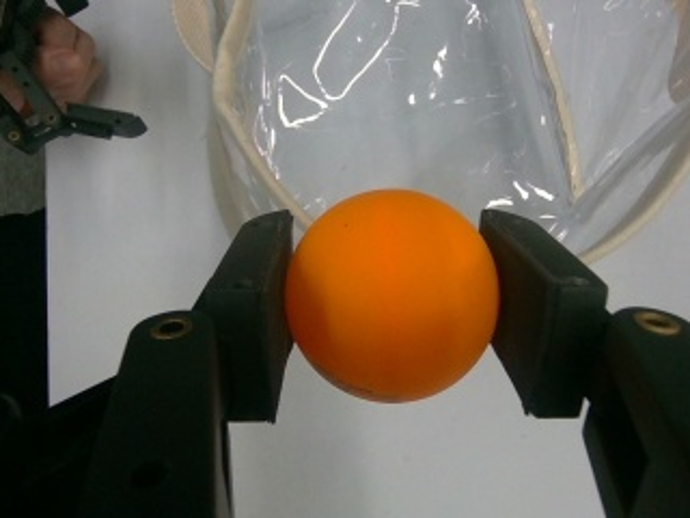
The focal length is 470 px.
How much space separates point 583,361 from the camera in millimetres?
78

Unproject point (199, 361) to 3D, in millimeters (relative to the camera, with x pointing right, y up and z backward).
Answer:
(-20, -14, -66)

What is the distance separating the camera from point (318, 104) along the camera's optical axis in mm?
357

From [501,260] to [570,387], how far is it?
2.7 centimetres

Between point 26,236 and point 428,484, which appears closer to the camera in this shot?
point 428,484

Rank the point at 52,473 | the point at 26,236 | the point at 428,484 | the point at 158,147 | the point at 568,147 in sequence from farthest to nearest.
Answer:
the point at 26,236
the point at 158,147
the point at 568,147
the point at 428,484
the point at 52,473

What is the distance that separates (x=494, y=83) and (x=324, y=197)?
0.152 meters

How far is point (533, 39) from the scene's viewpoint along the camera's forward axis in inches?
13.64

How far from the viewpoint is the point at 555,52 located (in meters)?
0.341

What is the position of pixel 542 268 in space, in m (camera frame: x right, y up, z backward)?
(0.033, -0.002, -0.079)

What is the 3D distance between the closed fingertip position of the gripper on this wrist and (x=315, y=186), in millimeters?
244

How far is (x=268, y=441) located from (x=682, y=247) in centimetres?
31.1

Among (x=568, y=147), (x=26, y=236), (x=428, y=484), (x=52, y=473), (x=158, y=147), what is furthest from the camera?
(x=26, y=236)

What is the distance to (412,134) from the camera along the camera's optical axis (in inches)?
13.59

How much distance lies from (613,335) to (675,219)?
309mm

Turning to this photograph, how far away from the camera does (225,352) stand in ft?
0.259

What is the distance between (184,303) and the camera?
13.46 inches

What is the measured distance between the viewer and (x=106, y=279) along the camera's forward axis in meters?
0.351

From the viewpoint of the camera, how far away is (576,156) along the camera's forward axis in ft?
1.068

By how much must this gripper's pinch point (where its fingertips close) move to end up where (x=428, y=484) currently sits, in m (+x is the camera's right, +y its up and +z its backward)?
(0.044, -0.141, -0.192)

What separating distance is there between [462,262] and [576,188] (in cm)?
27.8

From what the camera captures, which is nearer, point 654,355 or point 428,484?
point 654,355

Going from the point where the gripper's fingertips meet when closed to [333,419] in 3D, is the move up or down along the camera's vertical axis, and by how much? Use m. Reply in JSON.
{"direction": "down", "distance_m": 0.102}

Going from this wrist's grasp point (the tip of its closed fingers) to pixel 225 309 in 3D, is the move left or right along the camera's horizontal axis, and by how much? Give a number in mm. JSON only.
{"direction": "left", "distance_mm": 30}

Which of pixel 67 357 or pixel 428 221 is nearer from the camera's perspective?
pixel 428 221

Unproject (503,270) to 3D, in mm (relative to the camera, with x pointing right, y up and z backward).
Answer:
(32, -2, -94)

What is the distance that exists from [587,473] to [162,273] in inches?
12.62
